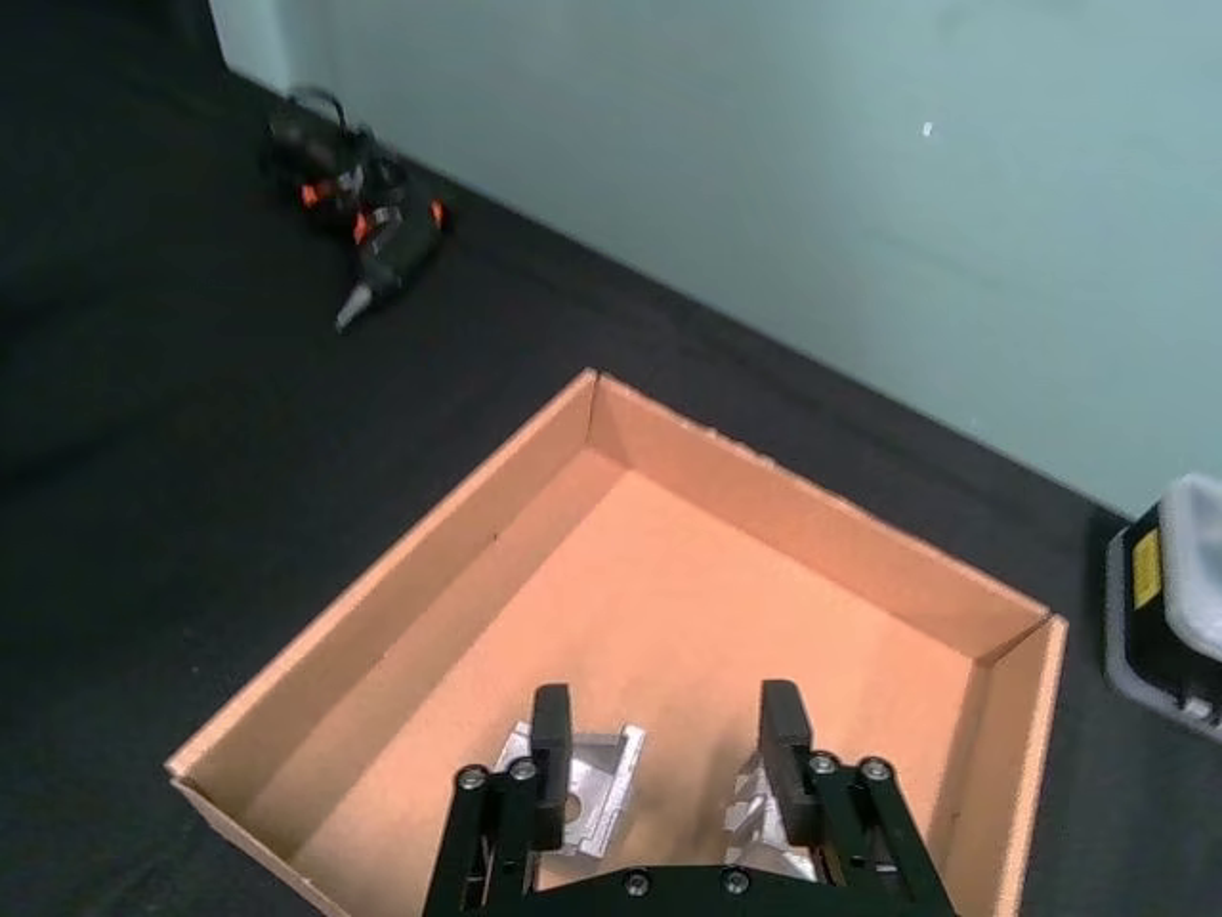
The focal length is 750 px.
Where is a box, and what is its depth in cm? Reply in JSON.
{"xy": [631, 558], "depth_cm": 29.8}
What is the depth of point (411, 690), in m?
0.247
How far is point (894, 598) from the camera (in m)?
0.296
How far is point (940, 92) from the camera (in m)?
0.544
